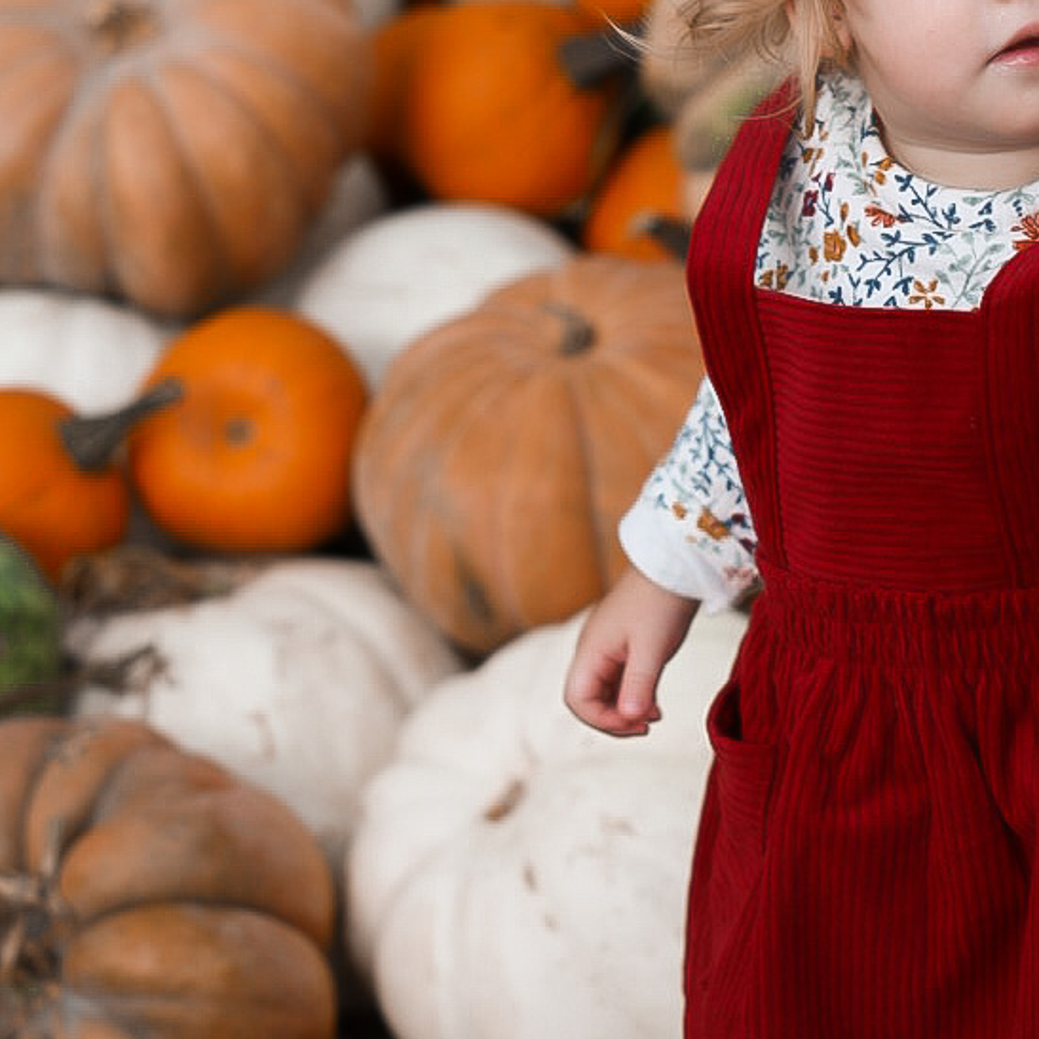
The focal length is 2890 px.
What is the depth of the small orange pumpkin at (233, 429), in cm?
317.6
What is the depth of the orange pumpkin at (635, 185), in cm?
347.5
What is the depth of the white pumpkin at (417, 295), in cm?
345.5
